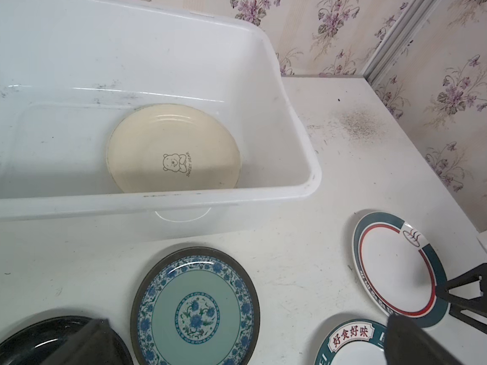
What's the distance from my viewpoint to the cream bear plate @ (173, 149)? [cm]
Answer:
44.1 cm.
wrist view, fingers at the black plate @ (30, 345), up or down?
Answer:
Down.
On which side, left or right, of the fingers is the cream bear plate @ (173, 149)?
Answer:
Left.
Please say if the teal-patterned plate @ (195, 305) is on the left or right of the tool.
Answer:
Left.
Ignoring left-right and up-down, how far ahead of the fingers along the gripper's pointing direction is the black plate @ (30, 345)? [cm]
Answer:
11.0 cm.
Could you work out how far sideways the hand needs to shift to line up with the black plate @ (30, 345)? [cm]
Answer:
21.4 cm to the left.
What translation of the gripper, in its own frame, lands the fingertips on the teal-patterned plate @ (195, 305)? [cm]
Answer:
6.8 cm to the left, 20.7 cm down, 17.9 cm forward.
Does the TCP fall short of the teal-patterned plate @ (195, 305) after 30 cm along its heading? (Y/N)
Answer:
N.
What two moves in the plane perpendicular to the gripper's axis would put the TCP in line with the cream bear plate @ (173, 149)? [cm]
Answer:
12.1 cm to the left, 8.3 cm down.
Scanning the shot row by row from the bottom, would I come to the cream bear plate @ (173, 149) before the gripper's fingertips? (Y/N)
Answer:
N.
